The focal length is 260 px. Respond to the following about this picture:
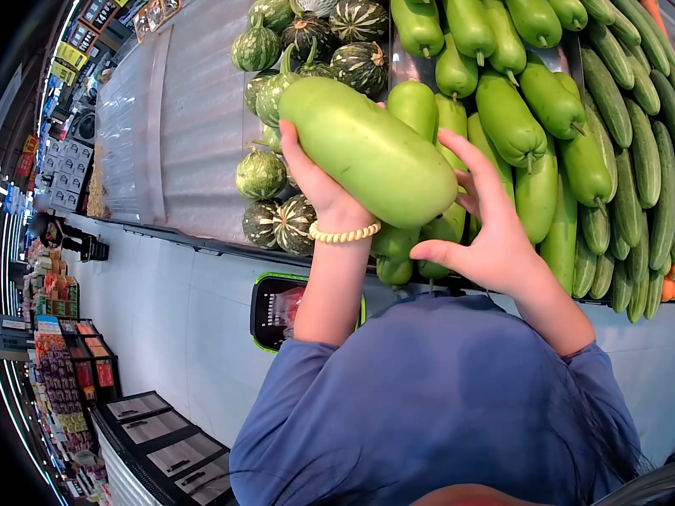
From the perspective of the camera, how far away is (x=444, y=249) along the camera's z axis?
17.6cm

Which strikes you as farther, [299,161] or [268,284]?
[268,284]

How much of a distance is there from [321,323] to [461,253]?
191 mm

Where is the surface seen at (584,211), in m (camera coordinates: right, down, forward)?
(0.393, -0.064, 0.269)

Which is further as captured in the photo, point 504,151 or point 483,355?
point 504,151

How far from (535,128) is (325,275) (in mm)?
304

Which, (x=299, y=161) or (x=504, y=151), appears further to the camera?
(x=504, y=151)

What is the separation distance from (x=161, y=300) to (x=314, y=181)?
2.632 m

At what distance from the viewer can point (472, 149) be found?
0.153 meters

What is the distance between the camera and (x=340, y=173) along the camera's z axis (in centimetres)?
20.1

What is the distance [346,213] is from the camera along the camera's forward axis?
237 mm

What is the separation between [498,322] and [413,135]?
211 mm

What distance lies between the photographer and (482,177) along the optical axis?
0.156 m

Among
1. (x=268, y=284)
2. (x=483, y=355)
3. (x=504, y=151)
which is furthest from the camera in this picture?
(x=268, y=284)

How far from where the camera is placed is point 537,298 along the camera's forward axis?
16.9 centimetres

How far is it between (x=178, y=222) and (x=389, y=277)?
717 mm

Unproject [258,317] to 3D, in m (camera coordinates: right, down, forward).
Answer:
(-0.389, 0.316, 1.208)

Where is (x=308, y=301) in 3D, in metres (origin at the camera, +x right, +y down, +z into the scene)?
(-0.036, 0.060, 0.318)

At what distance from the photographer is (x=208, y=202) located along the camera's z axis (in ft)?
2.215

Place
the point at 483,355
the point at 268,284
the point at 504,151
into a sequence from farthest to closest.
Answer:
the point at 268,284
the point at 504,151
the point at 483,355

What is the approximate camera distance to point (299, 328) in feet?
1.119

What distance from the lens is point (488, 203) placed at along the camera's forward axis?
0.161m

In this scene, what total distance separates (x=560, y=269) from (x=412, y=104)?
0.332 m
